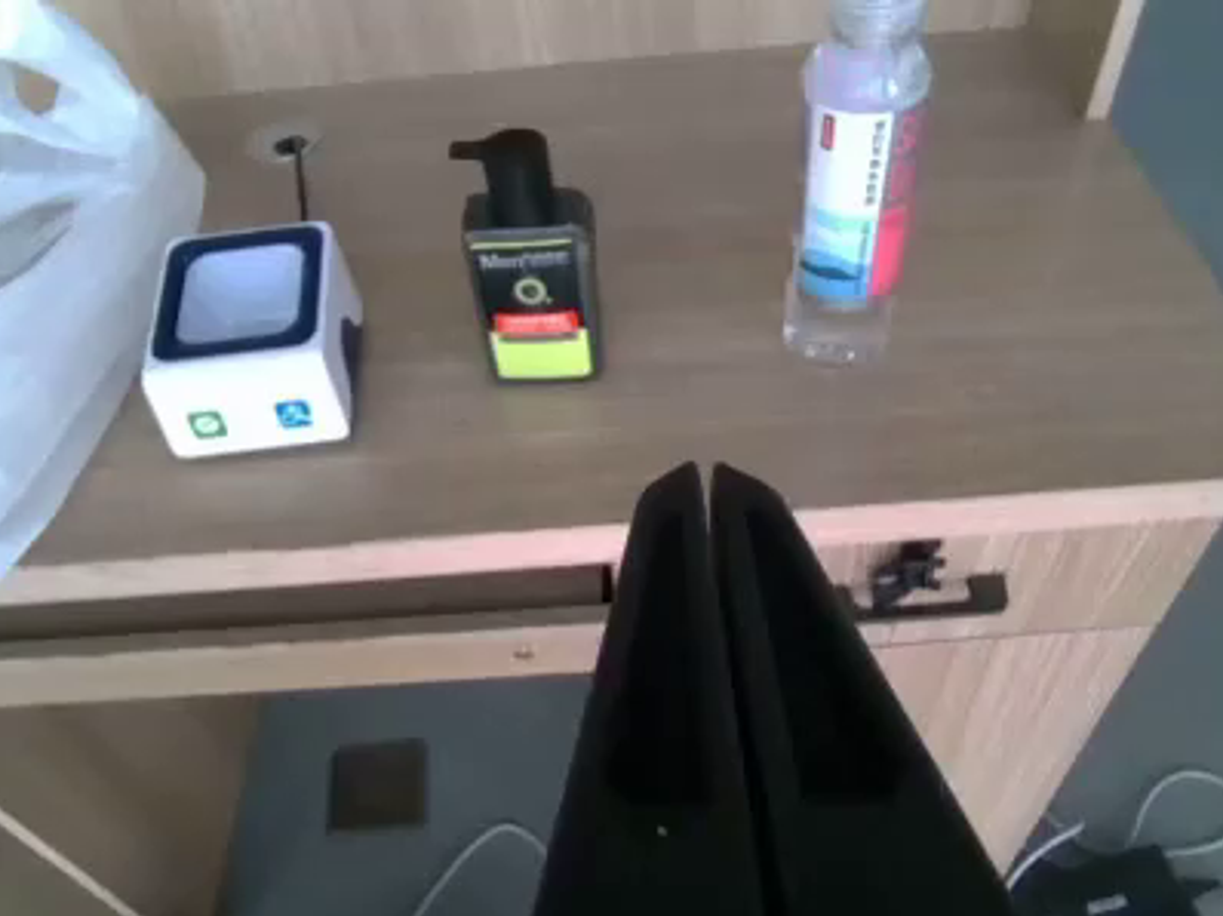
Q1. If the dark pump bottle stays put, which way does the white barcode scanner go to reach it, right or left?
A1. right

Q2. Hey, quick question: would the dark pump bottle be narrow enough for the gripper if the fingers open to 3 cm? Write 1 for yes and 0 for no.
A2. 0

